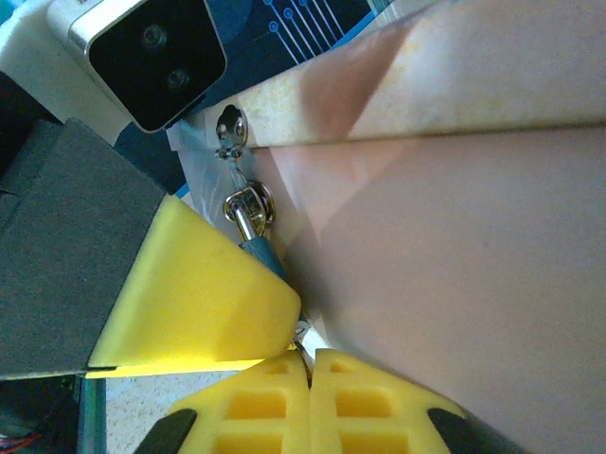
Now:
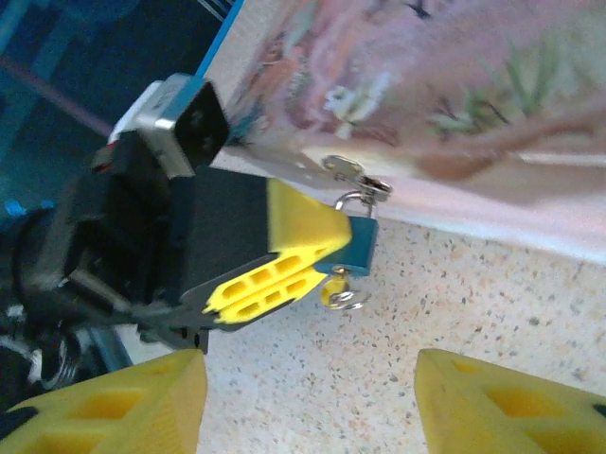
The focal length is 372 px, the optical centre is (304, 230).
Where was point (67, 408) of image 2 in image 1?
on the gripper
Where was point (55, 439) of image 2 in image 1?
on the gripper
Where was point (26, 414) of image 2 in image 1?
on the gripper
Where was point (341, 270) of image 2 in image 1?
moved
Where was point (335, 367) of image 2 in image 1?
out of view
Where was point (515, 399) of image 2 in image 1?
on the gripper
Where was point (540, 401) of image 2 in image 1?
on the gripper
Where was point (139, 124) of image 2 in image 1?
moved
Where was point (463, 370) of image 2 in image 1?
on the gripper
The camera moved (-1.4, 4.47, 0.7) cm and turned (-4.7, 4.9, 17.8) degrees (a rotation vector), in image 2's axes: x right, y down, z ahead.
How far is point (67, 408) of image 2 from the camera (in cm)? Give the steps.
In image 1: it moves with the camera, so can't triangulate
Depth: about 6.5 cm
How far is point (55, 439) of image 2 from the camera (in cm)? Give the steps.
In image 1: it moves with the camera, so can't triangulate
Depth: about 6.0 cm
